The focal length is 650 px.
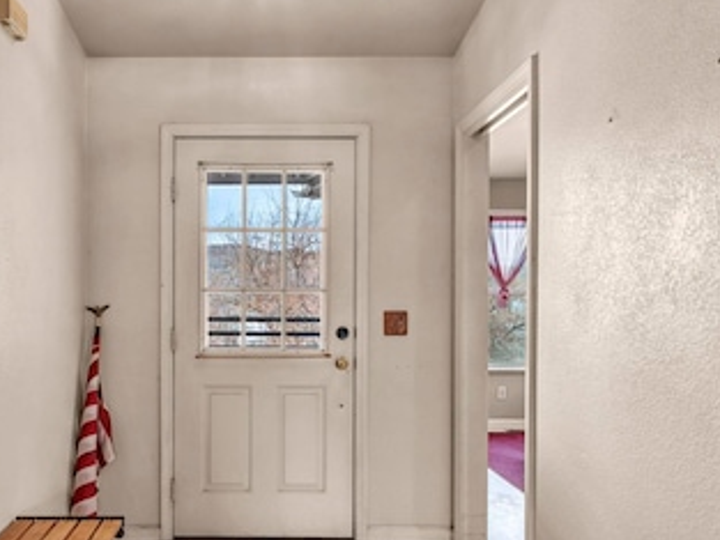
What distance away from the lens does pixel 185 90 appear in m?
3.44

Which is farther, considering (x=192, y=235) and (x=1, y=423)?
(x=192, y=235)

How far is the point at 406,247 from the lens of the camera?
3558 mm

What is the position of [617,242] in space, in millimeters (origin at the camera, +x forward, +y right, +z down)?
(1923, 693, -70)

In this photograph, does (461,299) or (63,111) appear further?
(461,299)

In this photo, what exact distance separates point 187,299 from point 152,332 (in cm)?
25

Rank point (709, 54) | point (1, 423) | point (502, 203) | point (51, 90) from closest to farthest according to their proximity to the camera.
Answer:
1. point (709, 54)
2. point (1, 423)
3. point (51, 90)
4. point (502, 203)

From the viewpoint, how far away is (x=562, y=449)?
87.8 inches

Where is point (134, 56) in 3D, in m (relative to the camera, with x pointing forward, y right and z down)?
(3.40, -1.22, -1.14)

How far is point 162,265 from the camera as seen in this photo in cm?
335

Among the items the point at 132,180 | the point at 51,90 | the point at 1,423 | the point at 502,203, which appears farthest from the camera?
the point at 502,203

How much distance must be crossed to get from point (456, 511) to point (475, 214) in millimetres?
1544

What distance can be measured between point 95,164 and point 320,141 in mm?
1219

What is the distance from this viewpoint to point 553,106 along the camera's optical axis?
7.77 feet

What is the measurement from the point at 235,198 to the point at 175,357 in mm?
909

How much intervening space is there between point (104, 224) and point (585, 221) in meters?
2.39

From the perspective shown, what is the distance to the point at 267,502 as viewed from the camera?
3383mm

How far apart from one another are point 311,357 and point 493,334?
13.2 ft

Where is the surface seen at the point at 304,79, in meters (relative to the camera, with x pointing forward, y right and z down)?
(3.53, -0.32, -1.02)

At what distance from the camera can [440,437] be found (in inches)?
139

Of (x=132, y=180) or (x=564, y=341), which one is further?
(x=132, y=180)

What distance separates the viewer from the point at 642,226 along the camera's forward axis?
5.88ft

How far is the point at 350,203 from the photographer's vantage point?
3.52 meters
